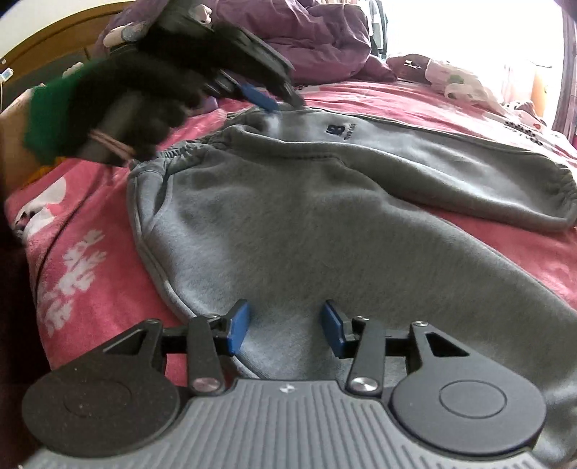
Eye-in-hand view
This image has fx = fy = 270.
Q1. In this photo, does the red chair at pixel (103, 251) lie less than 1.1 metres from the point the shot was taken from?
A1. The camera can't see the red chair from here.

Q2. Compute the depth of pixel (190, 349) in camera coordinates.
A2. Estimated at 0.072 metres.

Q3. Find the real distance, not the image one, between pixel (139, 305) and pixel (158, 226).
A3. Looks like 0.064 metres.

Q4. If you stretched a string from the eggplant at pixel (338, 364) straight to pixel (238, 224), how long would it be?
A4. There isn't an eggplant in this view.

Q5. Where in the image can you see a pink bedspread?
A5. (72, 260)

